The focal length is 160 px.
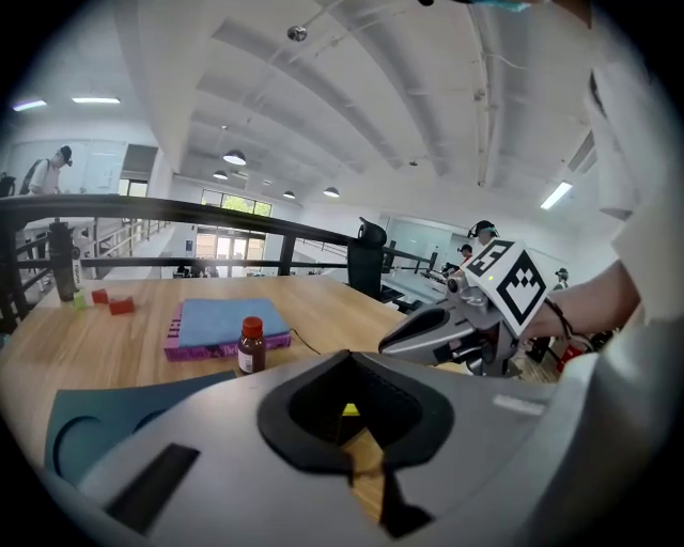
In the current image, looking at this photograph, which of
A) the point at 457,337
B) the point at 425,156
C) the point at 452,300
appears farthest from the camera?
the point at 425,156

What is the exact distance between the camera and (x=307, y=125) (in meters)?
3.305

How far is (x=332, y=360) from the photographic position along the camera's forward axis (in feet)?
0.295

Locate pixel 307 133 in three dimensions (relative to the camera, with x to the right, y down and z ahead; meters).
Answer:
(-0.975, -3.688, 3.451)

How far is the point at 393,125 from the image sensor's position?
2.778m

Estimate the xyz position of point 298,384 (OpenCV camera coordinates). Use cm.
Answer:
(-2.0, 5.0, 6.2)

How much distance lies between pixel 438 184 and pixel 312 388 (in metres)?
5.434

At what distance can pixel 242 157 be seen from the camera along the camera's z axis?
2692 millimetres

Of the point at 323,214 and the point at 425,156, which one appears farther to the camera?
the point at 323,214

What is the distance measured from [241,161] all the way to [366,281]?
3864 millimetres

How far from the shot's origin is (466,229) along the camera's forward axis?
3705mm

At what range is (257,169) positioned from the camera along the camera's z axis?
196.68 inches

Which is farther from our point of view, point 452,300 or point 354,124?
point 354,124

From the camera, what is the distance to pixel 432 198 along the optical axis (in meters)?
4.111

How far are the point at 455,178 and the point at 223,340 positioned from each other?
18.195 ft

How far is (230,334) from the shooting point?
25.1 centimetres

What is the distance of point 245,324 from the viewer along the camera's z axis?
0.691ft

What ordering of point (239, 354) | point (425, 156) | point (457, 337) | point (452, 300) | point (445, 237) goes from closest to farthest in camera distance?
1. point (457, 337)
2. point (452, 300)
3. point (239, 354)
4. point (425, 156)
5. point (445, 237)

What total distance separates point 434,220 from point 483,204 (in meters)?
1.436

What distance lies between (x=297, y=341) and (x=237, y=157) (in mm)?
4051

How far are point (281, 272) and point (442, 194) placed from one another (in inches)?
193.49

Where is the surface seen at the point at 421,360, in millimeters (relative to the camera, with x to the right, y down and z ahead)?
(81, 93, 146)

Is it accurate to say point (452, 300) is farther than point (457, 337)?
Yes
